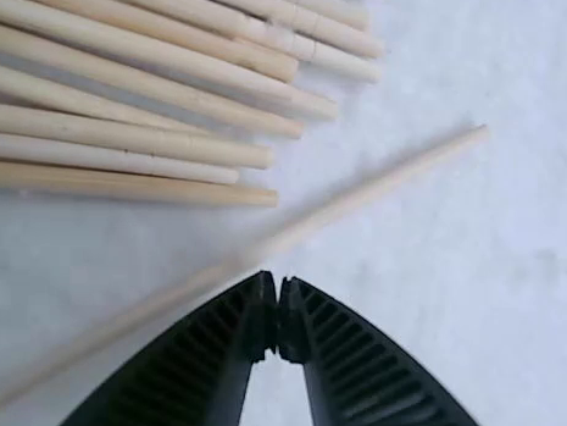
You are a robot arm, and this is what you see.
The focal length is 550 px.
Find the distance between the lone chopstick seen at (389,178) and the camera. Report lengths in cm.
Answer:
19.0 cm from the camera.
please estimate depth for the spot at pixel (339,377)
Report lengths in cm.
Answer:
Looks like 10.0 cm.
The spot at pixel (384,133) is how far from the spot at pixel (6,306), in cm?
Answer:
Straight line: 12.8 cm.
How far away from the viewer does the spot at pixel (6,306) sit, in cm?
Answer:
Estimated at 15.2 cm.
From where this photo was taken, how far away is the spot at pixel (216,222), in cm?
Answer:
The camera is 17.1 cm from the spot at pixel (216,222).
